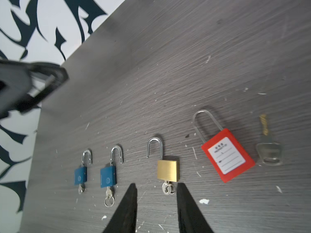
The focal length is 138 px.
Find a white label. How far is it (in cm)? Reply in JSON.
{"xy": [228, 159], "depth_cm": 15.6}
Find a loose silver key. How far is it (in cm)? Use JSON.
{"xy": [268, 151], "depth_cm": 15.1}
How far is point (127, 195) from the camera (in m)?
0.08
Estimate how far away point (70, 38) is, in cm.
57.7
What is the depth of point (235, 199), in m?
0.16
